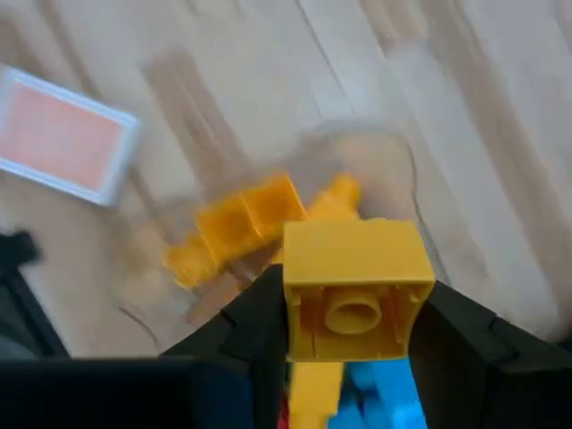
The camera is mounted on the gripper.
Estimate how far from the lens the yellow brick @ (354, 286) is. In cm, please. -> 8.8 cm
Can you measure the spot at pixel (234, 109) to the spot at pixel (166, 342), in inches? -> 7.3 in
